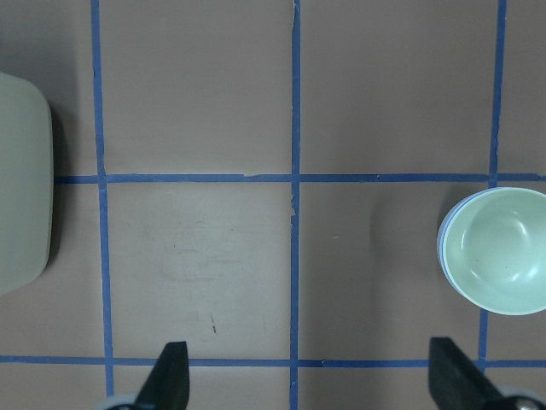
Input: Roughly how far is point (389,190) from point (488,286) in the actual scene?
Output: approximately 0.168 m
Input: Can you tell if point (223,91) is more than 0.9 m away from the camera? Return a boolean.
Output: false
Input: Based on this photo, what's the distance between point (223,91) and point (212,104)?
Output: approximately 0.020 m
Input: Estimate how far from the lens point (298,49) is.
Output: approximately 0.469 m
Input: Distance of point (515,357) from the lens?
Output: approximately 0.523 m
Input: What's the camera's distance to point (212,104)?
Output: approximately 0.480 m
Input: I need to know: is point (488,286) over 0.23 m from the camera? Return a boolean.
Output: true
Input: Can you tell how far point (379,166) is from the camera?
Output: approximately 0.488 m
